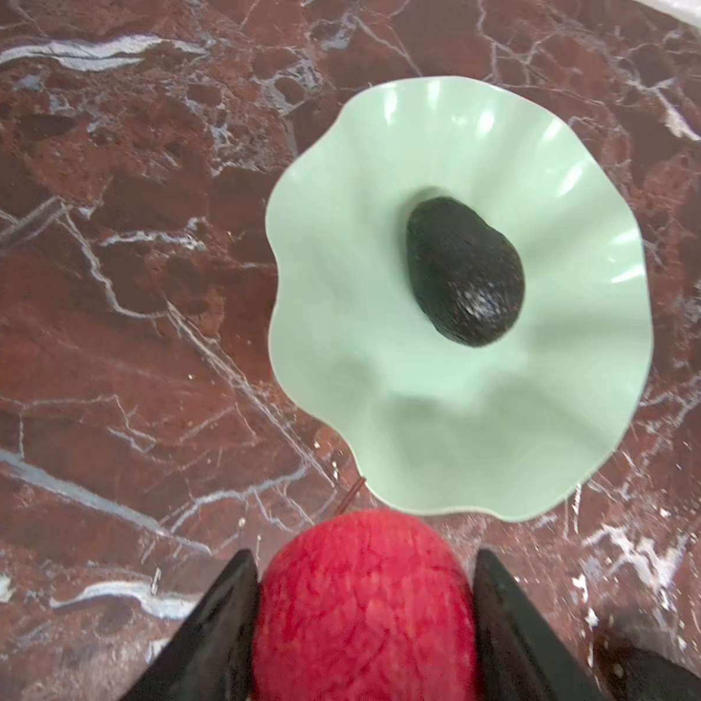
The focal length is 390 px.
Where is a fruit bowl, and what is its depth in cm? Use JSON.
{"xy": [471, 429], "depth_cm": 24.7}
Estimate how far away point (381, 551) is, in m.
0.085
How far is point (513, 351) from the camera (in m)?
0.273
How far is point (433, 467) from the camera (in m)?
0.215
